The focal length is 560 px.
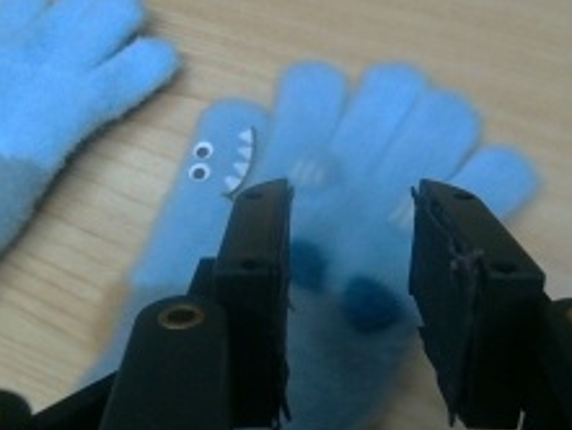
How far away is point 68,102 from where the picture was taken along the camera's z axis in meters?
0.161

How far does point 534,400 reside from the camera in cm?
6.9

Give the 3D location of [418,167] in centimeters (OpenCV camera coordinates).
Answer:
(3.5, -1.3, 14.8)

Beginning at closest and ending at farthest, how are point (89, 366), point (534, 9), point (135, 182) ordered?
point (89, 366), point (135, 182), point (534, 9)

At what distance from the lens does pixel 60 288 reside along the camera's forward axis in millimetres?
148

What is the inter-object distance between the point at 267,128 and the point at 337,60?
35mm

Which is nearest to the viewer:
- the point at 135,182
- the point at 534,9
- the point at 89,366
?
the point at 89,366

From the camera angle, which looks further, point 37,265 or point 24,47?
point 24,47

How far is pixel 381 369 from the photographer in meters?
0.119

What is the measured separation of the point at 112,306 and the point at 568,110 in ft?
0.460

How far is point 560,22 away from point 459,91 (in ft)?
0.151

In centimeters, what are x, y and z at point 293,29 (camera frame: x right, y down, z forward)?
(0.3, -6.1, 18.5)

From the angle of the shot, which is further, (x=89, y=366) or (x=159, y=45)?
(x=159, y=45)

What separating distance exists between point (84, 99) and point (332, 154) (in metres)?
0.073

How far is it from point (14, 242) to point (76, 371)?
4.2cm

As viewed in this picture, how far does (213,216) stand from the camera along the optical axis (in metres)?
0.145

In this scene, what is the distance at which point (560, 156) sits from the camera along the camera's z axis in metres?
0.157

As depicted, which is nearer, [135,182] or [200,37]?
[135,182]

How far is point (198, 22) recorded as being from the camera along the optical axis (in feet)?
0.619

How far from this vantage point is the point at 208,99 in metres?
0.173

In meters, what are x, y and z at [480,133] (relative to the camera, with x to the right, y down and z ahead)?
(0.056, -0.024, 0.162)

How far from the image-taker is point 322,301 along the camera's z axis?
0.128 m

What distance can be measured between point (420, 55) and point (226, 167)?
7.3cm
